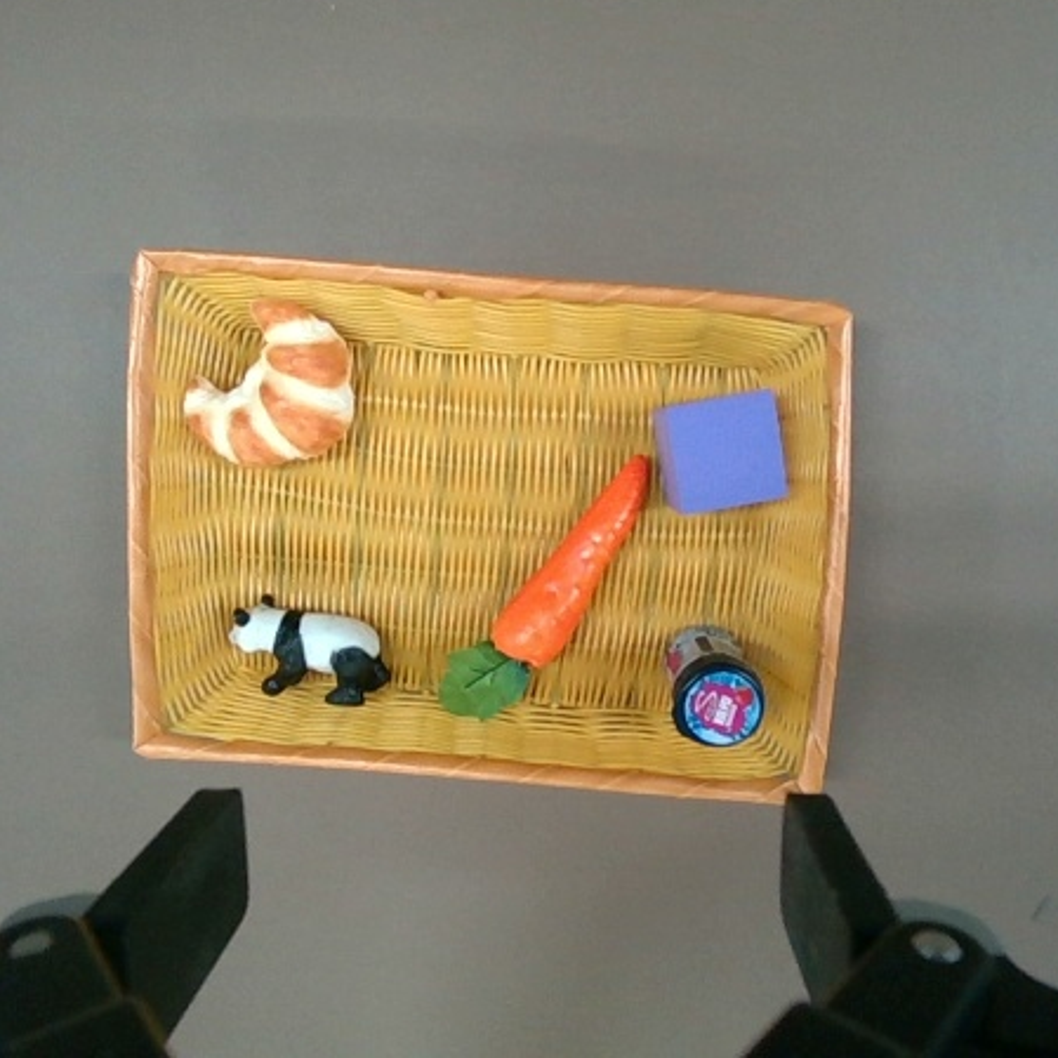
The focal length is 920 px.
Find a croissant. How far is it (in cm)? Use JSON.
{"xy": [288, 411], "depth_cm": 51.0}
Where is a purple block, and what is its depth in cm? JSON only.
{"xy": [717, 444], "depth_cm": 49.7}
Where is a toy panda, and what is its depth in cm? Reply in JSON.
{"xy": [331, 644], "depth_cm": 53.9}
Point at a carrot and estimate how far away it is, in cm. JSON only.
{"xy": [533, 627], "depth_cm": 53.3}
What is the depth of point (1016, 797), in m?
0.59
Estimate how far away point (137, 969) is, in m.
0.11
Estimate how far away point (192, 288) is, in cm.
51.4
